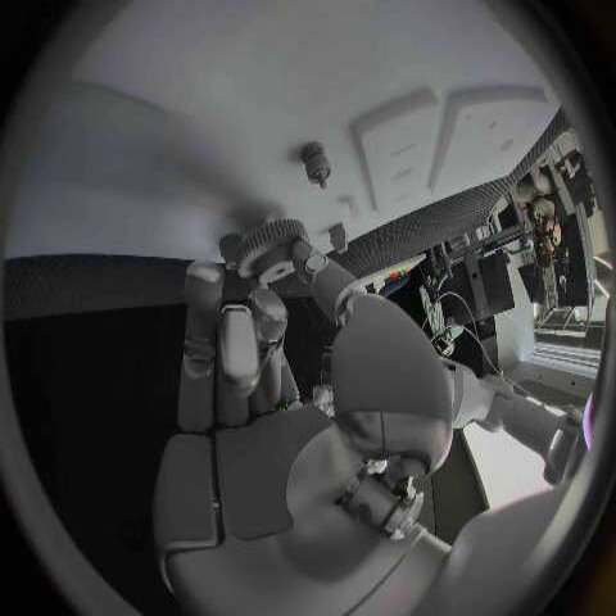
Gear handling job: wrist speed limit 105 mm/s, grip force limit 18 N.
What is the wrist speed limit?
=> 105 mm/s
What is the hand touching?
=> It is gripping a grey toothed gear.
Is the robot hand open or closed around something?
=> Its fingers are curled closed around an object.
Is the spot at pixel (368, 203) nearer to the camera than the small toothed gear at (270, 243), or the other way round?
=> small toothed gear at (270, 243)
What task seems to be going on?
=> Picking up or placing a gear
